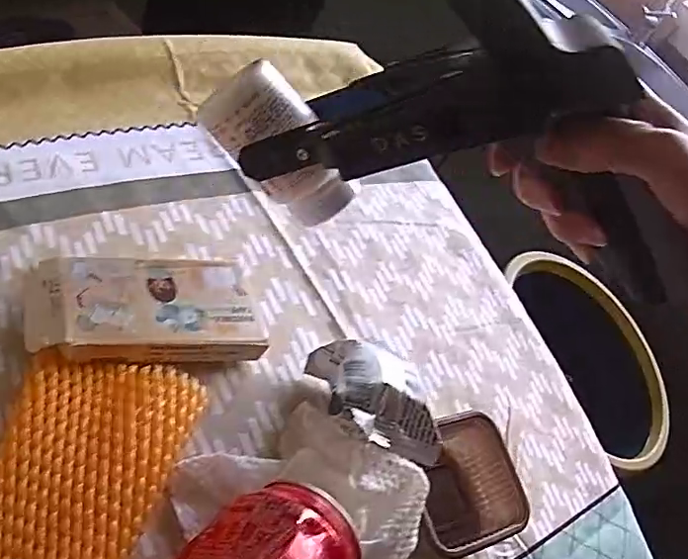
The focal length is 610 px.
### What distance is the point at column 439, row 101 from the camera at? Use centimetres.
around 22.2 cm

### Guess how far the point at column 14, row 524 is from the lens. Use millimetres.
around 192 mm

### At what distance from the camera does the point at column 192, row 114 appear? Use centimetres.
around 42.0 cm

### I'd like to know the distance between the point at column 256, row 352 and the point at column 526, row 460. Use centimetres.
around 18.4 cm

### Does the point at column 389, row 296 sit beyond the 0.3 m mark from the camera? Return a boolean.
true

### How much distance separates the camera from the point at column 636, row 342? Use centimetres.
around 60.8 cm

